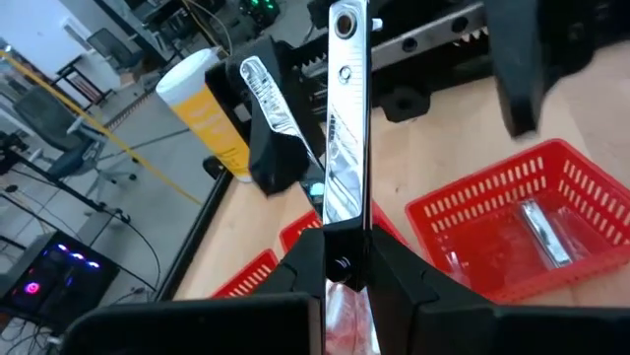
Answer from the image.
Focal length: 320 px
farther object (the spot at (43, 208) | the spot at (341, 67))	The spot at (43, 208).
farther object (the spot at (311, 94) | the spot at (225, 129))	The spot at (225, 129).
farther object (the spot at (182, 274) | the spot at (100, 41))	The spot at (100, 41).
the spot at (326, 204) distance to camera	10.0 centimeters.
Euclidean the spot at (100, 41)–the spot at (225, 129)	666.3 centimeters.
